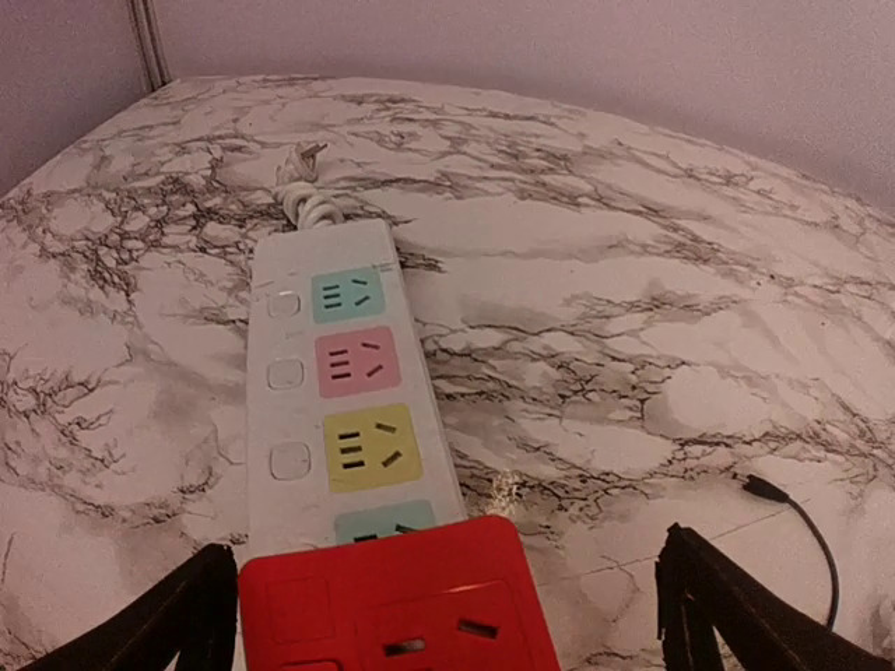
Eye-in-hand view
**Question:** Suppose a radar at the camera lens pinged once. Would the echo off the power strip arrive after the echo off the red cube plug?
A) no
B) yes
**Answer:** B

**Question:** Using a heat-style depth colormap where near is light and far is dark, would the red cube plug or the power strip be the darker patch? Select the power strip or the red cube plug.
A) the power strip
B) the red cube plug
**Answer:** A

